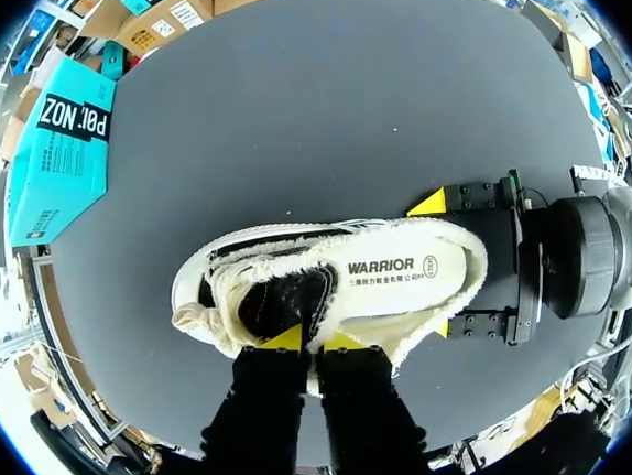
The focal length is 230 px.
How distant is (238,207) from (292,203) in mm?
52

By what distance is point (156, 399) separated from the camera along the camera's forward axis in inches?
9.51

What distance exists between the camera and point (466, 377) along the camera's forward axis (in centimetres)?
18.6

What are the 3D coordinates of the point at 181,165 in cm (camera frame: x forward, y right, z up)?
(21.3, -14.5, 7.8)

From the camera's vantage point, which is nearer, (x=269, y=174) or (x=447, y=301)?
(x=447, y=301)

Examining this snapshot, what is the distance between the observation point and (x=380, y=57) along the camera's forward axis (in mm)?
183

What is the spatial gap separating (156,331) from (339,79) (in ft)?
1.172

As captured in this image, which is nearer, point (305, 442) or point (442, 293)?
point (442, 293)

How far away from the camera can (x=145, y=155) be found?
0.220 m

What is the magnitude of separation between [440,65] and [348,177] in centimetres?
17.7

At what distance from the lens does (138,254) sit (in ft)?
0.741

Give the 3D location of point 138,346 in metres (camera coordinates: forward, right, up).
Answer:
(0.237, -0.259, -0.158)

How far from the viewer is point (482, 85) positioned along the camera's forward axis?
170 mm

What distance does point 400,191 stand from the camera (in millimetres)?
189

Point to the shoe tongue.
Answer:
(314, 314)

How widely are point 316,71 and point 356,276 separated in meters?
0.201

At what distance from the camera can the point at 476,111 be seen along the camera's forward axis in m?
0.174

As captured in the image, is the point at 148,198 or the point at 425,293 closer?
the point at 425,293
